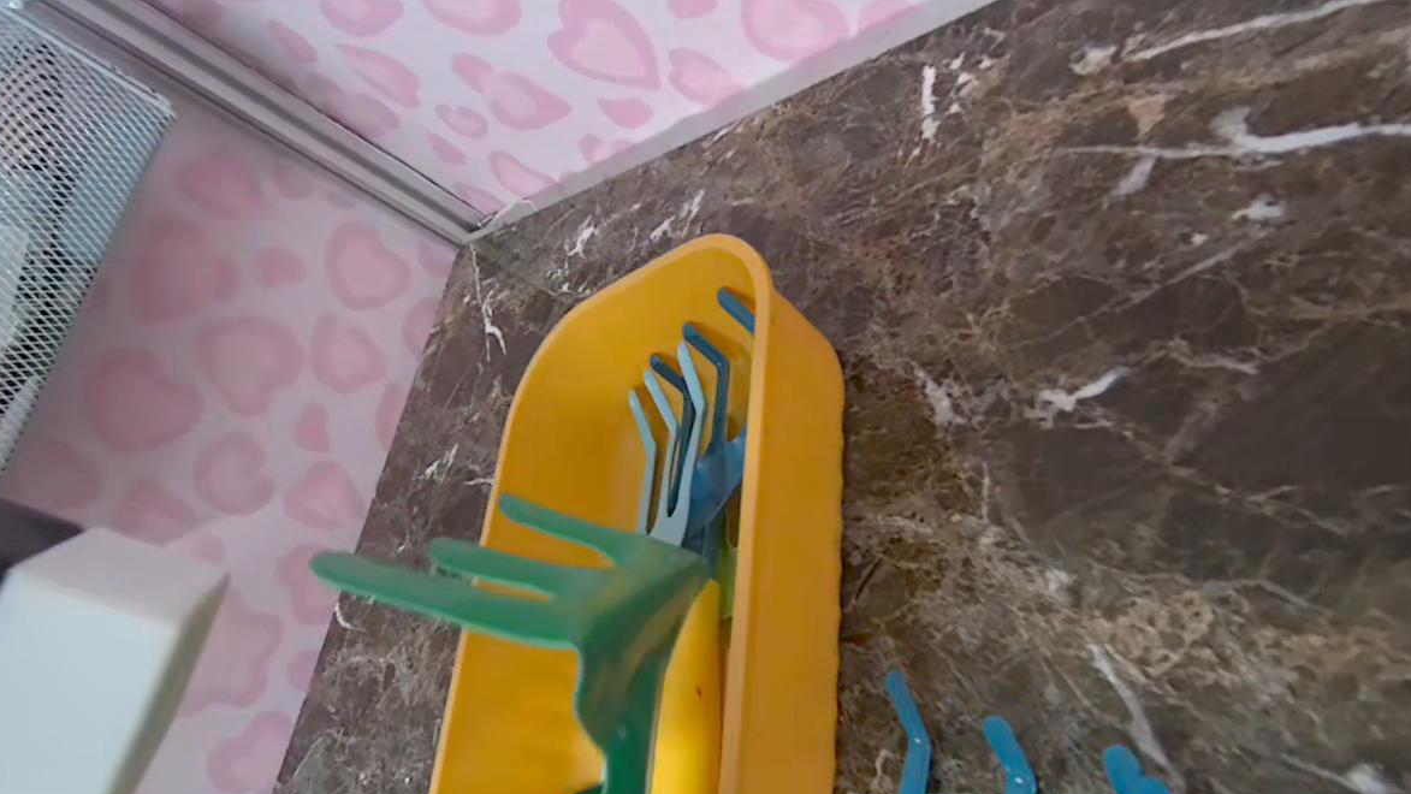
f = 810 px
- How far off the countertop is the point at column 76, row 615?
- ~8.8 inches
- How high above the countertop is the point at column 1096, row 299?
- ~0.0 inches
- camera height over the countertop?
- ~9.4 inches
